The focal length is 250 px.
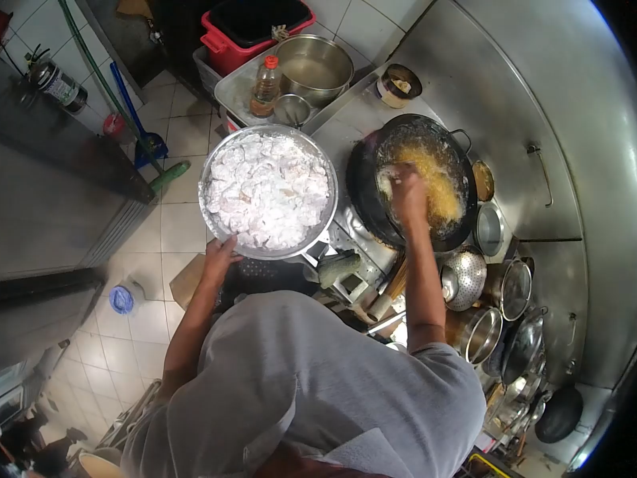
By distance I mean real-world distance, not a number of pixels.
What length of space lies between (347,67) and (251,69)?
376 millimetres

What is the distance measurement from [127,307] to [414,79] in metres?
1.72

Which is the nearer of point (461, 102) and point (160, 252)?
point (461, 102)

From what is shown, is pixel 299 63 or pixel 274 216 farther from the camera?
pixel 299 63

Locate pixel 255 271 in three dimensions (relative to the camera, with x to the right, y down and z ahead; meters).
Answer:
(-0.362, 0.192, 1.385)

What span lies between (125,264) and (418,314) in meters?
1.52

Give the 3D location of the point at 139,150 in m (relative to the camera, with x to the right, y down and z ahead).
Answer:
(-1.048, -0.523, 1.092)

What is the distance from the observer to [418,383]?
8.84 inches

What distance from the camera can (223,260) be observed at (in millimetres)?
511

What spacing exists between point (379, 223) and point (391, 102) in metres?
0.49

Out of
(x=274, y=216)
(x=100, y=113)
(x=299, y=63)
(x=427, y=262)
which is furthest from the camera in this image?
(x=100, y=113)

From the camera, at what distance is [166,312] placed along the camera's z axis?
47.82 inches

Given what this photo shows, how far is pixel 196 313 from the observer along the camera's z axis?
0.44 meters

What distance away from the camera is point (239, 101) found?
721 mm

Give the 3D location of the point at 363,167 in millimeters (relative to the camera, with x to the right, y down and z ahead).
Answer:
(148, -226, 748)

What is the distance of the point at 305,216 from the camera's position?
1.984 feet

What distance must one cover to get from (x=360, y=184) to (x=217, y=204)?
44.3 cm

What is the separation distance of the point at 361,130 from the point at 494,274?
81.1cm

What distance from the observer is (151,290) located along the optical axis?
3.887 ft

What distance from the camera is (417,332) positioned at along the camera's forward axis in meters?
0.45

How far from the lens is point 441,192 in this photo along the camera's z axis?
723 mm

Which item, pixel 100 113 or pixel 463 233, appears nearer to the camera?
pixel 463 233

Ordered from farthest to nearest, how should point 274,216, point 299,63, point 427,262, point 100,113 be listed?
point 100,113
point 299,63
point 274,216
point 427,262
